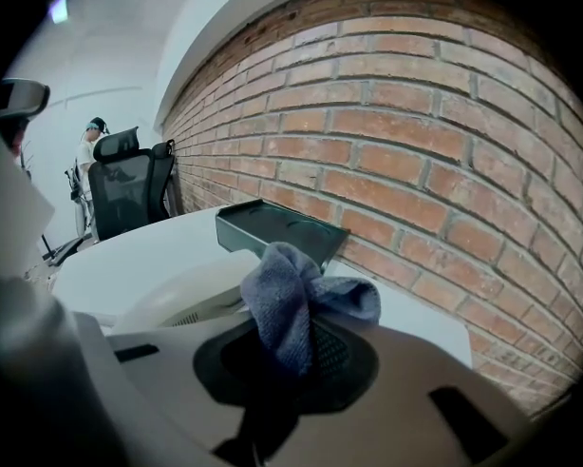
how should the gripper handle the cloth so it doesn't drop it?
Pinch a thick bunch of the fabric firmly and lift slowly so it doesn't slip or snag.

Please report the distance between the lens and the spot at (272, 218). (in cm)
30.3 cm

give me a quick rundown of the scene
The gripper is holding a blue-grey cloth over a white table, with a white object and a dark green tray on the table. A brick wall runs along the right side. On the left there is a black mesh office chair, with a person in the background.

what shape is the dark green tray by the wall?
Rectangular, with raised edges

What's the camera's distance to the cloth at (285, 295) in cm?
8.3 cm

Quick one: depth of the spot at (397, 201) in cm?
20.6 cm

What's the camera's distance to the spot at (305, 124) in cm?
26.3 cm

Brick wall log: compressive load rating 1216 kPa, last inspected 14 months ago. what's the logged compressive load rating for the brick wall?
The brick wall's logged compressive load rating is 1216 kPa.

